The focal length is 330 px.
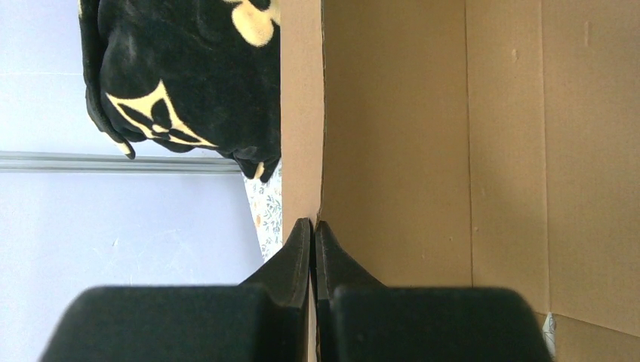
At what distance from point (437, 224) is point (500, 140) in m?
0.083

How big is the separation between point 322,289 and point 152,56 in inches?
16.88

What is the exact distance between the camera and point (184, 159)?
79.6cm

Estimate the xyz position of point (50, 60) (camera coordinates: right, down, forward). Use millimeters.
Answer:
(-433, -197, 512)

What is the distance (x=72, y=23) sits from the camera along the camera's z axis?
47.8cm

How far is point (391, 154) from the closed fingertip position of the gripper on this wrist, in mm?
116

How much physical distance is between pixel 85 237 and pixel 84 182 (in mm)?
131

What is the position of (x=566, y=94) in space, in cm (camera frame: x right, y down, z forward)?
(16.5, -6.1, 21.7)

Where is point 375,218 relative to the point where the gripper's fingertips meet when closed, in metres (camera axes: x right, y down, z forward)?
(0.041, 0.006, 0.087)

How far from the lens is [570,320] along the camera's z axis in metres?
0.215

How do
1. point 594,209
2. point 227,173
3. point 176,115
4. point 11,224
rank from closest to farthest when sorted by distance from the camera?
1. point 594,209
2. point 176,115
3. point 11,224
4. point 227,173

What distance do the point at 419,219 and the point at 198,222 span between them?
60.5 cm

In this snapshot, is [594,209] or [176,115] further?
[176,115]

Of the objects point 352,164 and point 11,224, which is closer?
point 352,164

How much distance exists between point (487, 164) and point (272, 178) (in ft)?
1.469

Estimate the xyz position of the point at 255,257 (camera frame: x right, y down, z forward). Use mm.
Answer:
(-153, 168, 746)

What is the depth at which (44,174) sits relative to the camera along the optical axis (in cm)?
65.4

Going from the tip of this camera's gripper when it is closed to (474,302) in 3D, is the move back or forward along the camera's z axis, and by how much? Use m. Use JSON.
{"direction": "back", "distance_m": 0.116}

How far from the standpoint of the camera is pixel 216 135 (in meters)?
0.489

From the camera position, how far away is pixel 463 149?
274 mm

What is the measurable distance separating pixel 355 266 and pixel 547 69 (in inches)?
8.92

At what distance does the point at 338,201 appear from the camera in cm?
22.2

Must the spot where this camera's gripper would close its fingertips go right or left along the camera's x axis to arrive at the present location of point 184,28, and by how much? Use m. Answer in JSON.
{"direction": "left", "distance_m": 0.154}

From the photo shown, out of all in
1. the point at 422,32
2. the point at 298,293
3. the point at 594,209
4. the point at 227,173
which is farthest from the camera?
the point at 227,173

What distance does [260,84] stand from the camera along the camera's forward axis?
1.382 ft

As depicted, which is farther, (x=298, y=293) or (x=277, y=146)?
(x=277, y=146)

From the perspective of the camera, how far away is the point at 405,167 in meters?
0.249
